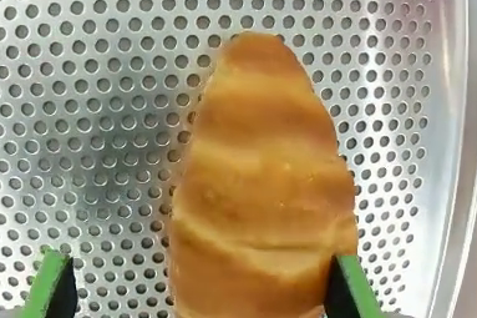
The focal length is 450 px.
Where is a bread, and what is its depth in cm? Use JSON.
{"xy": [264, 193], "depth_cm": 13.2}
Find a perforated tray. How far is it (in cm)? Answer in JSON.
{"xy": [13, 39], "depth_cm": 14.8}
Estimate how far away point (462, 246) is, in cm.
19.1
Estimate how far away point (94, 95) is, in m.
0.157
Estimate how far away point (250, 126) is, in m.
0.134
